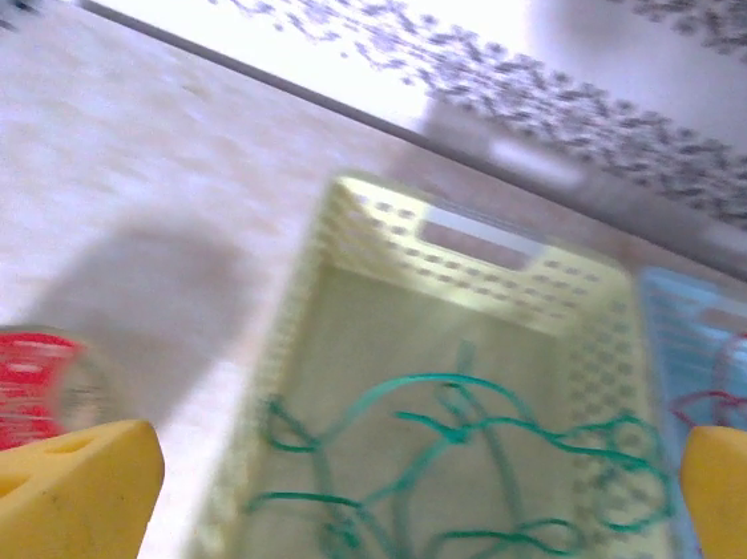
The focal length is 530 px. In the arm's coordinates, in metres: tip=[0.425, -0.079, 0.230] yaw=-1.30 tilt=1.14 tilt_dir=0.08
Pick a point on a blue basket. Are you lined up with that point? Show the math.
Blue basket: pixel (686, 339)
Going straight down, the gripper lands: below the picture
Offset right in the picture ≈ 0.282 m
Offset up in the picture ≈ 0.164 m
Picture right, in the arm's axes = (cos(yaw), sin(yaw)) = (cos(-1.30), sin(-1.30)) = (0.267, -0.964)
Picture up, in the arm's axes = (-sin(yaw), cos(yaw)) = (0.964, 0.267)
Move = offset right · picture right + offset up · picture up = 0.282 · (0.267, -0.964) + 0.164 · (0.964, 0.267) = (0.233, -0.228) m
New position = tip + move = (0.425, -0.079) + (0.233, -0.228) = (0.658, -0.307) m
Distance to move = √(0.233² + (-0.228)²) = 0.326 m
Lined up (within 0.02 m)? 0.326 ≥ 0.02, so no
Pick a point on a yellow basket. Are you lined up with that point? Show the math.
Yellow basket: pixel (406, 275)
Going straight down, the gripper lands: below the picture
Offset right in the picture ≈ 0.069 m
Offset up in the picture ≈ 0.189 m
Picture right, in the arm's axes = (cos(yaw), sin(yaw)) = (cos(-1.30), sin(-1.30)) = (0.267, -0.964)
Picture up, in the arm's axes = (-sin(yaw), cos(yaw)) = (0.964, 0.267)
Move = offset right · picture right + offset up · picture up = 0.069 · (0.267, -0.964) + 0.189 · (0.964, 0.267) = (0.201, -0.016) m
New position = tip + move = (0.425, -0.079) + (0.201, -0.016) = (0.626, -0.095) m
Distance to move = √(0.201² + (-0.016)²) = 0.202 m
Lined up (within 0.02 m)? 0.202 ≥ 0.02, so no
